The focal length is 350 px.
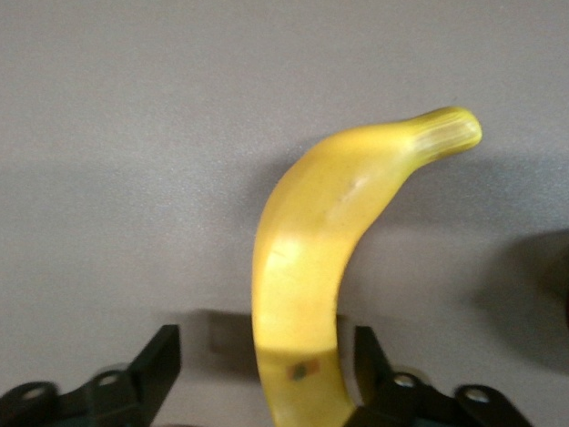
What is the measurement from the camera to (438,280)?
0.15m

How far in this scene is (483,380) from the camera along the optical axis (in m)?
0.15

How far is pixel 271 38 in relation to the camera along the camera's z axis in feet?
0.51

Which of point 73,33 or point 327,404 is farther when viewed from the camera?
point 73,33

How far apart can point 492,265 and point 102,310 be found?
184 mm

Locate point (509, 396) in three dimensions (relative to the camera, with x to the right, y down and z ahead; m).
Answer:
(0.099, 0.080, 0.152)

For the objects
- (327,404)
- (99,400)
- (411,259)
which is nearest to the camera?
(99,400)

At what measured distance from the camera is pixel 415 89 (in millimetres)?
148

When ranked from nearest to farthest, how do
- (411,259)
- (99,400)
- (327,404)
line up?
(99,400) < (327,404) < (411,259)

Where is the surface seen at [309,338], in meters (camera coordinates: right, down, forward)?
(0.009, 0.045, 0.126)

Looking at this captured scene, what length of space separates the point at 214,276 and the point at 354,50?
4.67 inches

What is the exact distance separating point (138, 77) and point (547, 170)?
0.18 metres

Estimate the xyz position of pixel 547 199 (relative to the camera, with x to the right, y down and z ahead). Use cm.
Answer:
(10.9, -0.6, 14.4)

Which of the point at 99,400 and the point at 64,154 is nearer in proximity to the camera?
the point at 99,400

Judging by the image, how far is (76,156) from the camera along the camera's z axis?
17.1 cm

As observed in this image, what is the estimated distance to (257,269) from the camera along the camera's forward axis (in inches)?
5.13

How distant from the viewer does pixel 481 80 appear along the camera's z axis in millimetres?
144

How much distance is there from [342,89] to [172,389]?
0.536 ft

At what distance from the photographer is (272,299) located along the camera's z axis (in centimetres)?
12.6

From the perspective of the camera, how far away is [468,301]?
151 mm

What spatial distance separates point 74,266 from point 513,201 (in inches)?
8.10

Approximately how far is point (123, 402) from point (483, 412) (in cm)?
9.7
